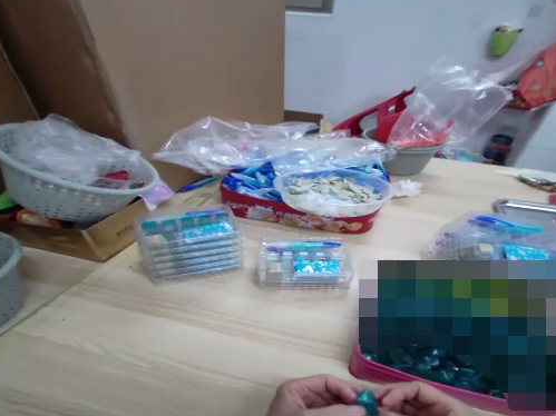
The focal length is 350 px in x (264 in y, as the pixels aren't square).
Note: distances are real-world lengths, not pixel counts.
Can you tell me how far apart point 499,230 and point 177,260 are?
0.501 m

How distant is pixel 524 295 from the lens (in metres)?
0.526

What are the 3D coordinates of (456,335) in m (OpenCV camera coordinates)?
(0.203, 0.191, 0.358)

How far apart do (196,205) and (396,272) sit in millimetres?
482

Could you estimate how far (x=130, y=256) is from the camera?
0.633 meters

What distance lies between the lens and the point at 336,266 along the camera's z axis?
55.4 centimetres

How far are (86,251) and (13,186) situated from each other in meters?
0.163

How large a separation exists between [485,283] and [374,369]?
12.08 inches

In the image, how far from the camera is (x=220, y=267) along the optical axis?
572 millimetres

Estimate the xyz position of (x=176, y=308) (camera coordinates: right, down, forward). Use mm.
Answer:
(-154, 203, 515)

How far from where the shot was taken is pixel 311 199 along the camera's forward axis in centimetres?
69.4

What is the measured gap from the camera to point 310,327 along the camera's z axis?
18.91 inches

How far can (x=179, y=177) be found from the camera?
0.861 m

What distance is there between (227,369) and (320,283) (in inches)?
8.50

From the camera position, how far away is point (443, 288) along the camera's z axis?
1.796 ft

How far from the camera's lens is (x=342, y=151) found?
35.47 inches

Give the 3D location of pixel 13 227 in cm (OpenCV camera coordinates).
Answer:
(-47.6, 5.1, 66.1)

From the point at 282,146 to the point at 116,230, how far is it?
1.512 ft
